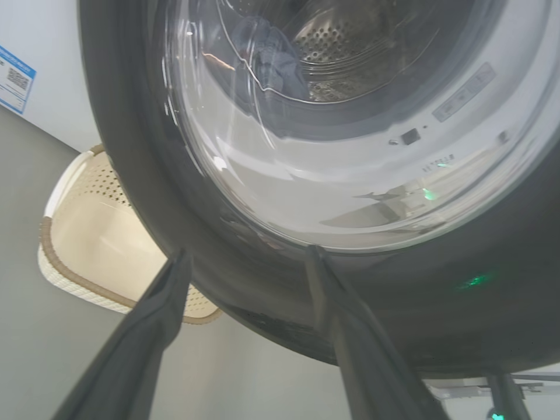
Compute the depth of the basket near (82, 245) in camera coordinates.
The depth is 44.6cm.
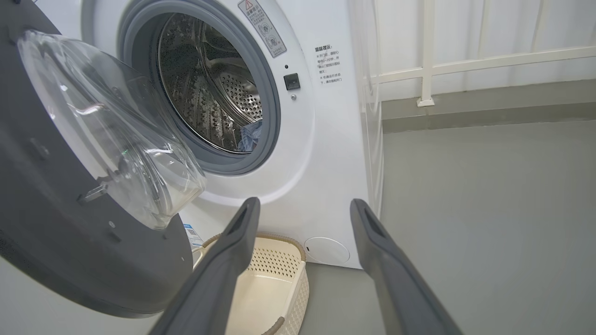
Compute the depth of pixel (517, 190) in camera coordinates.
The depth is 60.3cm.
